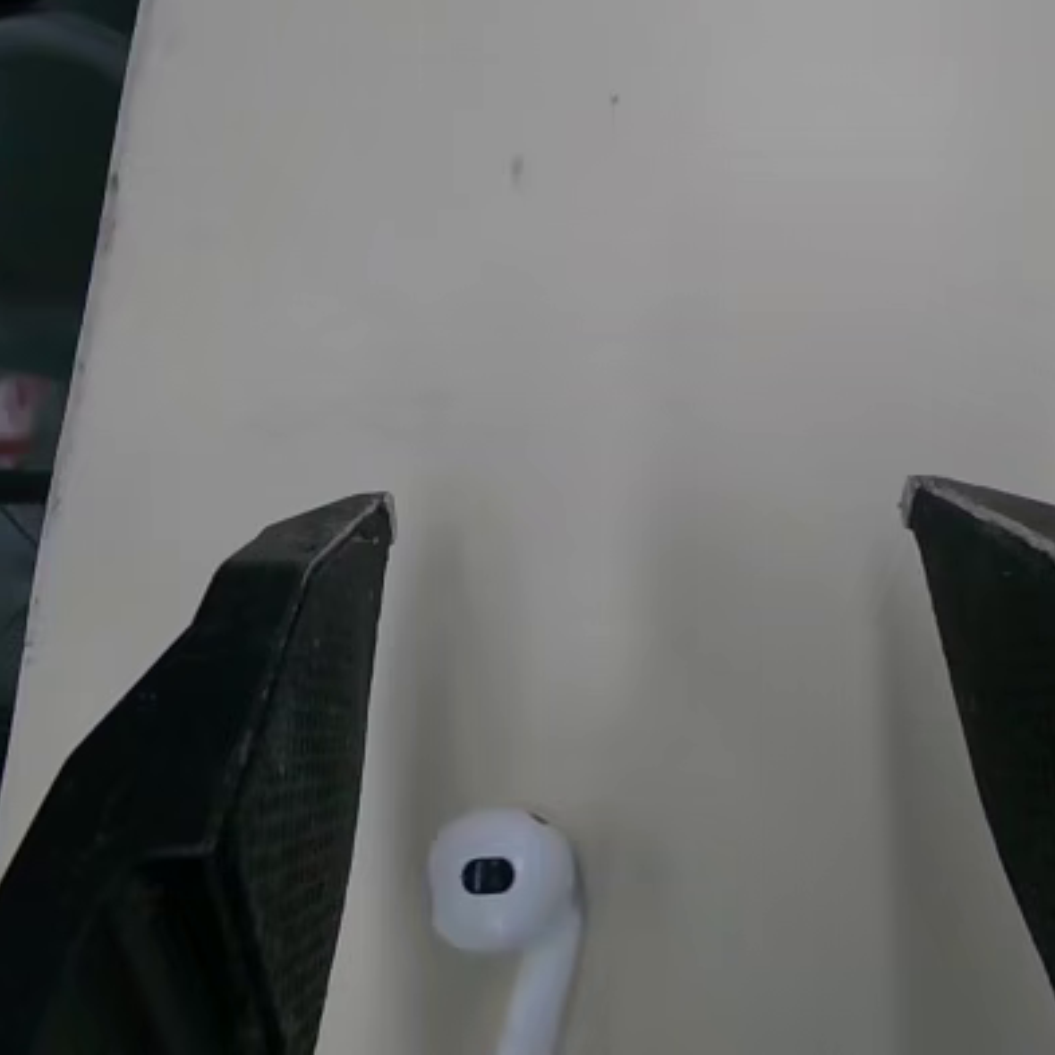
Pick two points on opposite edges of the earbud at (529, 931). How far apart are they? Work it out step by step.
Actual size ≈ 1.6 cm
Edge pixels: (438, 931), (581, 931)
Size in pixels = 581 − 438 = 143 px
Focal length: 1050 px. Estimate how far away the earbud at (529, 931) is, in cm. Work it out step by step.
Depth = focal length × actual size ÷ size in pixels = 1050 × 1.6 ÷ 143 = 11.7 cm
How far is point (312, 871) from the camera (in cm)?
7.4
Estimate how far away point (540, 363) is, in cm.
12.5
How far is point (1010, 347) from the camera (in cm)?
12.2
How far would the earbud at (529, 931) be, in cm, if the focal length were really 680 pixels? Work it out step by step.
Depth = focal length × actual size ÷ size in pixels = 680 × 1.6 ÷ 143 = 7.6 cm
